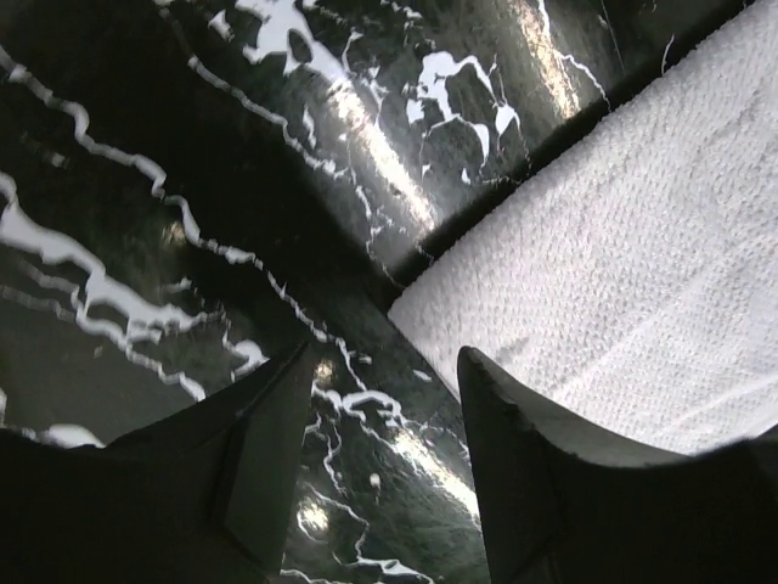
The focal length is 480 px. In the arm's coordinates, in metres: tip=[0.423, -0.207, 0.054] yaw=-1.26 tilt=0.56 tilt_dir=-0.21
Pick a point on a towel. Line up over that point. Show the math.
Towel: at (616, 285)
Going straight down, the gripper lands at: (356, 309)
Error right in the picture ≈ 0.114 m
Error up in the picture ≈ 0.003 m
Picture right, in the arm's axes = (cos(yaw), sin(yaw)) = (cos(-1.26), sin(-1.26)) = (0.306, -0.952)
Picture up, in the arm's axes = (-sin(yaw), cos(yaw)) = (0.952, 0.306)
Move = error right × picture right + error up × picture up = 0.114 × (0.306, -0.952) + 0.003 × (0.952, 0.306) = (0.038, -0.108) m
New position = tip + move = (0.423, -0.207) + (0.038, -0.108) = (0.461, -0.315) m
Length of the move = √(0.038² + (-0.108)²) = 0.114 m
Already lined up (within 0.02 m)? 0.114 ≥ 0.02, so no
